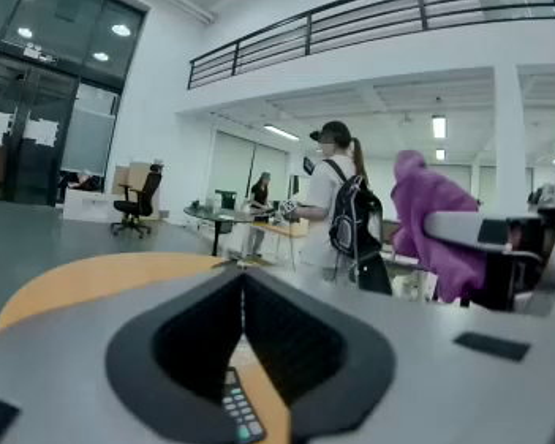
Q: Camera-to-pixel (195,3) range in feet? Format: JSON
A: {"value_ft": 11.5}
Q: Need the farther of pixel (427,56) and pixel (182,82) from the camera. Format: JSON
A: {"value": "pixel (182,82)"}
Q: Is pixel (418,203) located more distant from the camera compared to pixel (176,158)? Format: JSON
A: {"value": false}
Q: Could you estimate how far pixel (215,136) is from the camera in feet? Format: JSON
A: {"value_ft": 17.1}
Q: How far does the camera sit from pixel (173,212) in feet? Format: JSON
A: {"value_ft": 15.9}
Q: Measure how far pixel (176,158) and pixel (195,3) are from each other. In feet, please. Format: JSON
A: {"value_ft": 11.7}
